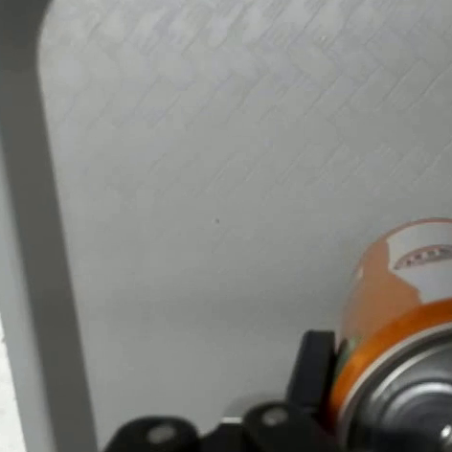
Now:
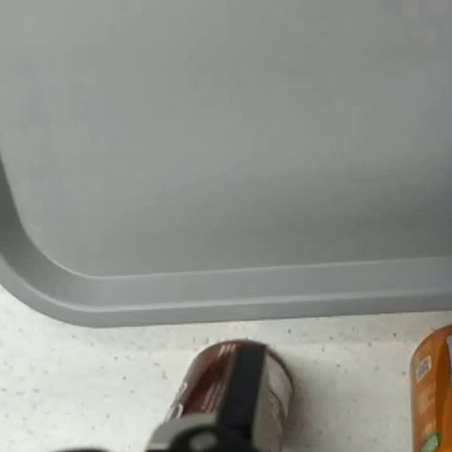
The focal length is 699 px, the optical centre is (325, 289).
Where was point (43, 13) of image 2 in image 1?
[187, 371]
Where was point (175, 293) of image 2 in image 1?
out of view
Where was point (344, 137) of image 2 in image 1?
out of view
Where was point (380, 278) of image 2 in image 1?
out of view
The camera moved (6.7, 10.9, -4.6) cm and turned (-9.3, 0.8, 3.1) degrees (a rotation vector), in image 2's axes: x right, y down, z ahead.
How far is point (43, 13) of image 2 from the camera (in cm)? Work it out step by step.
Match in image 1: (187, 371)
Lens distortion: small
Corrected for the turn = (187, 371) rotated by (9.3, -0.8, -3.1) degrees = (179, 265)
Disparity in y = 265 - 13 = 252 px
Pixels from centre = 265 - 289 = -24 px
Depth = (focal length * move down - pixels from centre * move ahead) / disparity = (699 * 10.9 - (-24) * (-4.6)) / 252 = (7619.1 - 110.4) / 252 = 7508.7 / 252 = 29.8 cm
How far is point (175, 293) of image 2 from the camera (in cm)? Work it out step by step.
Match in image 1: out of view, so can't triangulate
Estimated depth ~ 34.1 cm
